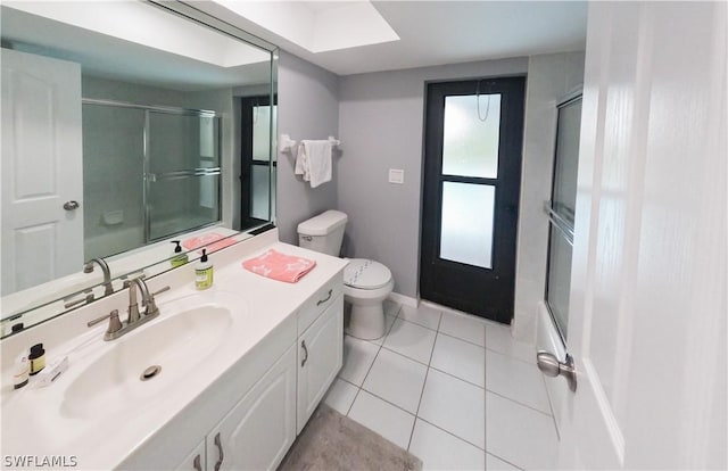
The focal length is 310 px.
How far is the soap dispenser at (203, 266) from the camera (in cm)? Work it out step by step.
Edges: (205, 248), (204, 289)
Real size ≈ 18.4 cm
Apparent size = √((205 - 204)² + (289 - 248)²) = 41 px
Distance from the camera = focal length × real size / apparent size = 310 × 18.4 / 41 = 139.1 cm
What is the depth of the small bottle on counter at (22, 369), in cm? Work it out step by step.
Edges: (23, 353), (20, 387)
Real size ≈ 9.1 cm
Apparent size = √((23 - 20)² + (387 - 353)²) = 34 px
Distance from the camera = focal length × real size / apparent size = 310 × 9.1 / 34 = 83.0 cm
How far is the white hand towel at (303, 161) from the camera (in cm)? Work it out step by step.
Edges: (302, 140), (304, 181)
Real size ≈ 29.0 cm
Apparent size = √((304 - 302)² + (181 - 140)²) = 41 px
Distance from the camera = focal length × real size / apparent size = 310 × 29.0 / 41 = 219.3 cm
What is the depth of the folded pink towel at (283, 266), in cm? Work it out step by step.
Edges: (246, 259), (305, 275)
Real size ≈ 31.7 cm
Apparent size = √((305 - 246)² + (275 - 259)²) = 61 px
Distance from the camera = focal length × real size / apparent size = 310 × 31.7 / 61 = 161.1 cm
